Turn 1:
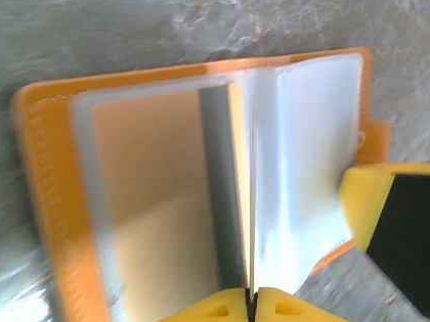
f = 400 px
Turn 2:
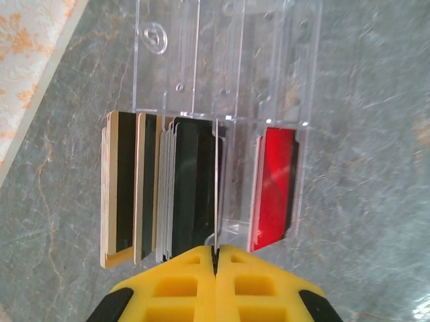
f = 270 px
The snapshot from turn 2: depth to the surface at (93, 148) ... 31.3 cm
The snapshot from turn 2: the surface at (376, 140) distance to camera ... 20.3 cm
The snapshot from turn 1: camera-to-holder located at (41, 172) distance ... 10.3 cm
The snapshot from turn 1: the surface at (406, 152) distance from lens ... 24.7 cm
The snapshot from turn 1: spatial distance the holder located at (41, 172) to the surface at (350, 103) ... 13.3 cm
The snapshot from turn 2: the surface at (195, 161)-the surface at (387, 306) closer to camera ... The surface at (195, 161)
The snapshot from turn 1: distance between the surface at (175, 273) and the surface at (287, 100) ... 7.3 cm
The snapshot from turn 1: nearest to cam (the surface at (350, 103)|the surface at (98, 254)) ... The surface at (98, 254)
